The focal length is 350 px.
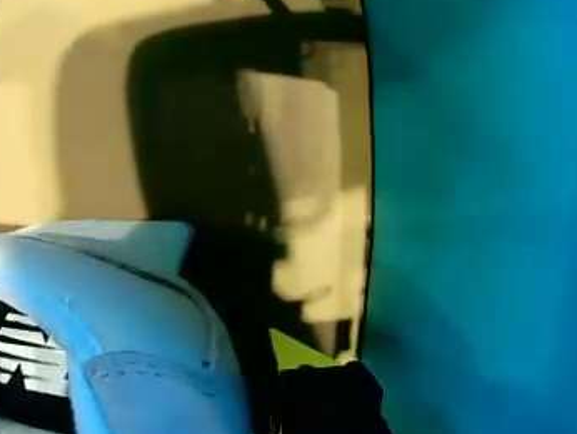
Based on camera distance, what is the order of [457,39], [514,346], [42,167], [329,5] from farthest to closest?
[329,5] → [42,167] → [457,39] → [514,346]

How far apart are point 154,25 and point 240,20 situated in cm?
4.2

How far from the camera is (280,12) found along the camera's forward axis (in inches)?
6.10

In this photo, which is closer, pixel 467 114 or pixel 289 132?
pixel 467 114

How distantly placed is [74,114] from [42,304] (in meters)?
0.110

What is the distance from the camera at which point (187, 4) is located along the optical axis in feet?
0.476

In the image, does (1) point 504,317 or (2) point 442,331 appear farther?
(2) point 442,331

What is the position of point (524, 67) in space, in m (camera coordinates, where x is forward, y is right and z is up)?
(0.069, 0.062, 0.036)

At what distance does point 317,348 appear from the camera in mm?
156

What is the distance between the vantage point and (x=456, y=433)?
88 millimetres

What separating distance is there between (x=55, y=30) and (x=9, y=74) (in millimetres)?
33

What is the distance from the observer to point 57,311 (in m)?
0.058

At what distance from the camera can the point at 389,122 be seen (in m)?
0.148

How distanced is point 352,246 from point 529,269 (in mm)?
94

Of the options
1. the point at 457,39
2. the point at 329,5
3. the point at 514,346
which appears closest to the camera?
the point at 514,346

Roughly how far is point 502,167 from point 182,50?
0.139 metres

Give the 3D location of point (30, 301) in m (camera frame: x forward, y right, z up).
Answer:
(0.059, -0.054, -0.019)

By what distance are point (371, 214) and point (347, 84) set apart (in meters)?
0.063

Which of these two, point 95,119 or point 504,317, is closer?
point 504,317

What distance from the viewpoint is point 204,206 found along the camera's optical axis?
147 millimetres

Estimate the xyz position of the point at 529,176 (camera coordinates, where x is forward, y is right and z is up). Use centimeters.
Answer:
(7.3, 6.1, 0.9)

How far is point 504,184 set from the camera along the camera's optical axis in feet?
0.269

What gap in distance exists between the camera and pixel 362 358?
161 mm
